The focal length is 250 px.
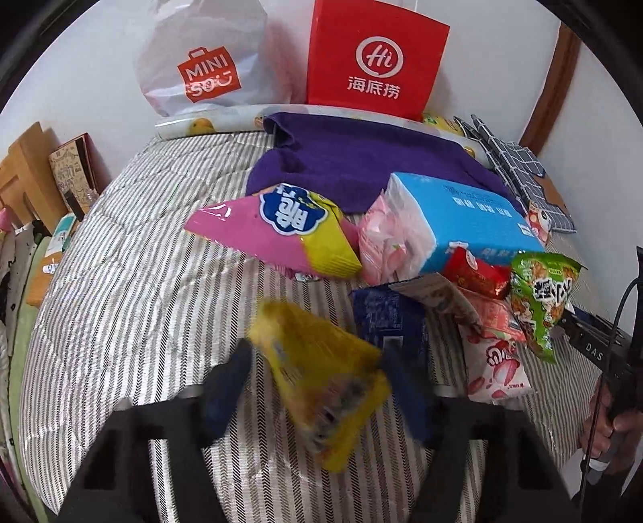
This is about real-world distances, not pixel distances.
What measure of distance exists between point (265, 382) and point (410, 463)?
101 millimetres

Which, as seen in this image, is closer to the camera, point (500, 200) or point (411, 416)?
point (411, 416)

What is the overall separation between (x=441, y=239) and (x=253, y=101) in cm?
36.3

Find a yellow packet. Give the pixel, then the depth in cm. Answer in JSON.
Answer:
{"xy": [321, 378], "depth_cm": 10.0}

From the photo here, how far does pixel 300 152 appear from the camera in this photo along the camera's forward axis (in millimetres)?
290

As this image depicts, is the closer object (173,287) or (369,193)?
(173,287)

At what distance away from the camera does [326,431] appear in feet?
0.325

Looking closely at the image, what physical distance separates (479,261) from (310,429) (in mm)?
151

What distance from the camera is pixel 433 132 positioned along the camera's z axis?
0.358 meters

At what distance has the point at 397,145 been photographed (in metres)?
0.349

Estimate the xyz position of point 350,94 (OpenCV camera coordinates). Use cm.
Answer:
(5.9, -33.0, 34.8)

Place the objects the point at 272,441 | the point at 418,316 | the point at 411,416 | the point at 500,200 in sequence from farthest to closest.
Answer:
the point at 500,200 > the point at 418,316 > the point at 272,441 > the point at 411,416

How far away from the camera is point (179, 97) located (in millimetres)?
273

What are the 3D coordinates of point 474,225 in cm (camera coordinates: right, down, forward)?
(11.5, -3.9, 15.2)

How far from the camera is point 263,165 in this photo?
0.200 m

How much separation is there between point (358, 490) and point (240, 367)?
9.7cm

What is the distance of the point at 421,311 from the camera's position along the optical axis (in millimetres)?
138

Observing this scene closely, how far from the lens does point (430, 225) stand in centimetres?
14.5
